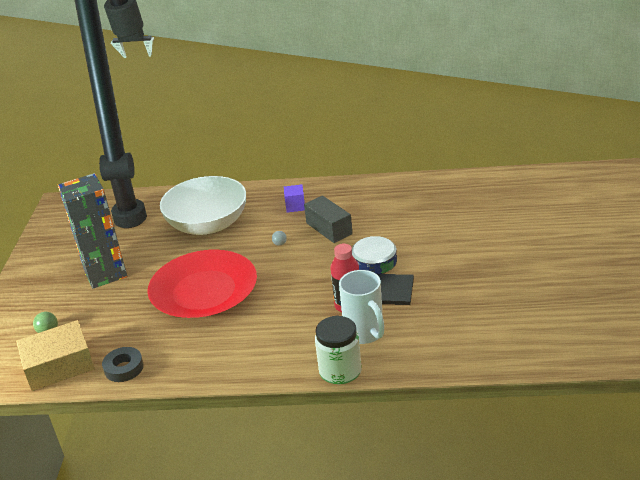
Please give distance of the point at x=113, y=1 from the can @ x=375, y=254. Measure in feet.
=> 2.8 ft.
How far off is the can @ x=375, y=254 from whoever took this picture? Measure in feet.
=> 5.5 ft.
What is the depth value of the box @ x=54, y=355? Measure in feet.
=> 4.9 ft.
